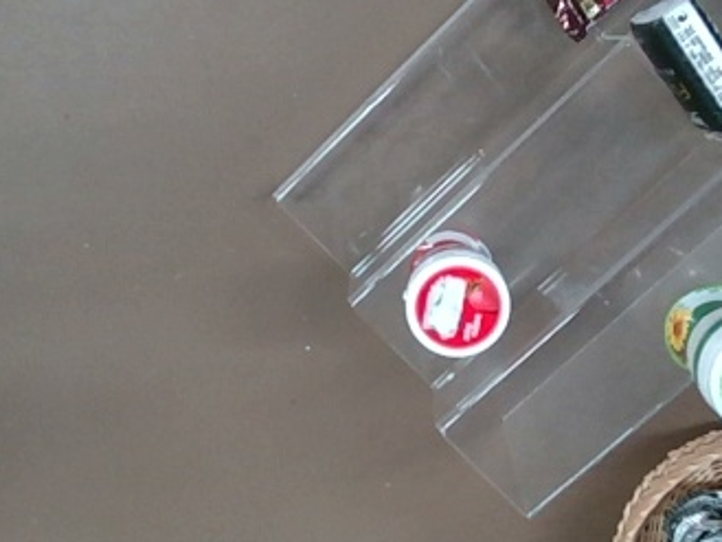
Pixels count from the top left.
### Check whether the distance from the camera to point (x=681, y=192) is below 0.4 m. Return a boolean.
false

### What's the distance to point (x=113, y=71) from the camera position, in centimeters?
around 59.0 cm

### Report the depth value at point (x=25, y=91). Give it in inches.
around 23.5 in

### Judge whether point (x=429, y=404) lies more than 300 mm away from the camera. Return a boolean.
true

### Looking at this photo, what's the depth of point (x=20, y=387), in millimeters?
around 650 mm

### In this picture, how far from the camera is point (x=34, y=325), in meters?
around 0.637 m

